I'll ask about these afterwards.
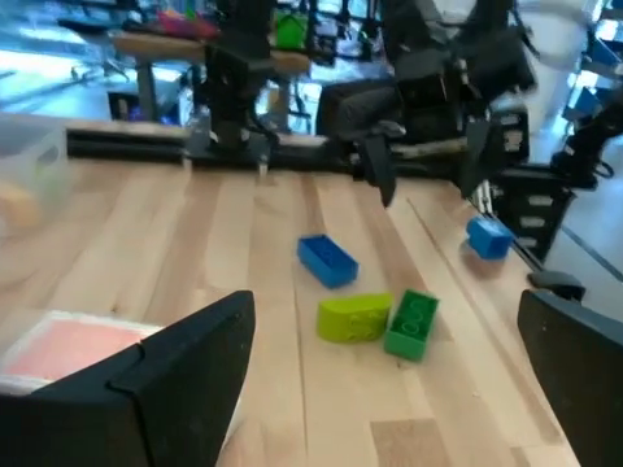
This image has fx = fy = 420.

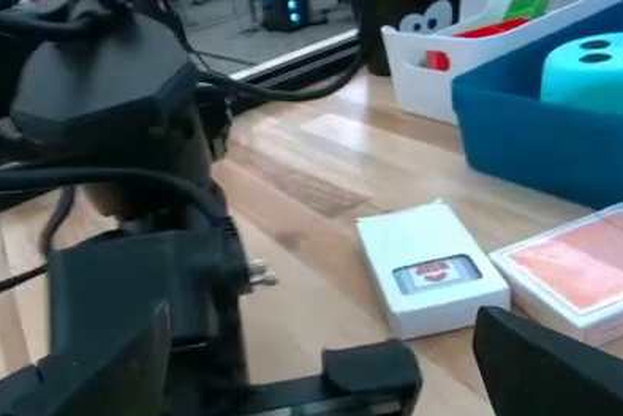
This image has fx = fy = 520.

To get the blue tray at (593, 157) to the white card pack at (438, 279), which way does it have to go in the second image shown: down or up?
Down

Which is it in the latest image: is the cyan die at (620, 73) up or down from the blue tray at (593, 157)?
Up

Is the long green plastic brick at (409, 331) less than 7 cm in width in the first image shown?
Yes

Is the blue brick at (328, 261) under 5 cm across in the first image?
Yes

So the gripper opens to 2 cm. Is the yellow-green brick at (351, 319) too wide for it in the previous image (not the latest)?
Yes

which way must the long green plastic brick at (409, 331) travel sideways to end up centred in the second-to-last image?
Left

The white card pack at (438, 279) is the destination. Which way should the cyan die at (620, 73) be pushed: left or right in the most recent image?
Left

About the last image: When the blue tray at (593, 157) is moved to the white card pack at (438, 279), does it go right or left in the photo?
Left

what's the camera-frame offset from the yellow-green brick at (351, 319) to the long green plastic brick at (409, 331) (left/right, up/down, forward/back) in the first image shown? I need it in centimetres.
4.6 cm to the right, 1.0 cm down and 0.2 cm forward

